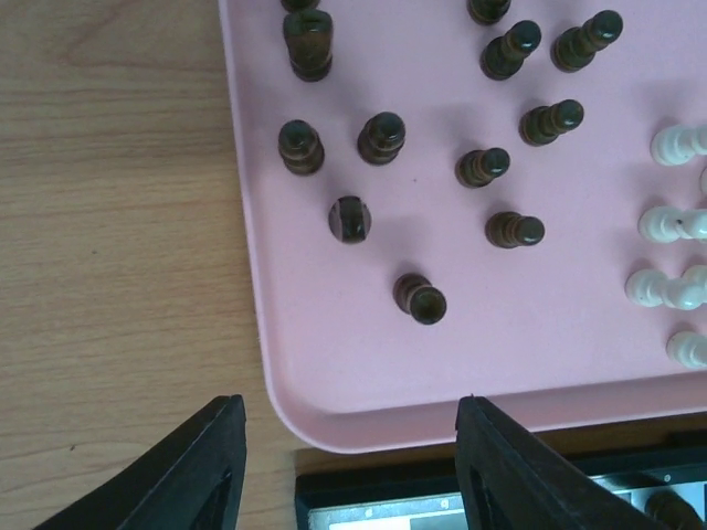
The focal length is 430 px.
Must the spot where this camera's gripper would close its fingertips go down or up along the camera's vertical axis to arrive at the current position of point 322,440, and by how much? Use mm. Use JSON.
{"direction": "down", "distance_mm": 36}

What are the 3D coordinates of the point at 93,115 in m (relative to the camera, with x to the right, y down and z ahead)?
(-0.103, -0.061, 0.171)

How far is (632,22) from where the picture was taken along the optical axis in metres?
0.175

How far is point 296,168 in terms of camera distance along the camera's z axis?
6.32 inches

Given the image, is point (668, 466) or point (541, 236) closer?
point (541, 236)

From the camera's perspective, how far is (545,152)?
0.179m

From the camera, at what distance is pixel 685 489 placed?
7.11 inches

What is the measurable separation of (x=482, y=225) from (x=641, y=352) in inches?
3.63

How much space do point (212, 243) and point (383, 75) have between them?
9.7cm

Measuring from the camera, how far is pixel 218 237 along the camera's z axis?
0.585ft

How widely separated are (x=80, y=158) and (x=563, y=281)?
0.680 feet

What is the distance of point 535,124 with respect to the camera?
0.550 ft

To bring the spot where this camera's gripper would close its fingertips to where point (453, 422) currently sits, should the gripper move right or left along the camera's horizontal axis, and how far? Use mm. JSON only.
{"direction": "right", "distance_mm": 43}

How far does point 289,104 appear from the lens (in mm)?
172

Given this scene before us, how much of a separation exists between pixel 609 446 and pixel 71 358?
0.240 metres

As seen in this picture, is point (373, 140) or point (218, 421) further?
point (373, 140)

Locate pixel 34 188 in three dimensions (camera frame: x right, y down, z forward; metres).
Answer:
(-0.127, -0.032, 0.173)

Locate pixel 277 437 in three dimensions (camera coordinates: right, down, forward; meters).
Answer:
(-0.031, 0.074, 0.188)

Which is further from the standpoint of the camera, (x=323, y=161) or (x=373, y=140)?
(x=323, y=161)

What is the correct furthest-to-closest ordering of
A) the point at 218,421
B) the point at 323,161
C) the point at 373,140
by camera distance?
the point at 323,161 > the point at 373,140 > the point at 218,421

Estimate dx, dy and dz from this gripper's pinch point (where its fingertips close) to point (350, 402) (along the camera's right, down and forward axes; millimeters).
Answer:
(0, 24, 90)

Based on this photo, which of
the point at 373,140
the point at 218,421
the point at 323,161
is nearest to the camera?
the point at 218,421

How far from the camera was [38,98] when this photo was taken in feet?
0.557

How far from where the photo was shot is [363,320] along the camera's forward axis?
18.2 cm

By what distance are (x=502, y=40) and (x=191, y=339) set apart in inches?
6.65

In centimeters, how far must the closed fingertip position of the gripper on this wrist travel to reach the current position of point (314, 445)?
8.8

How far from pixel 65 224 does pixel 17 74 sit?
0.199ft
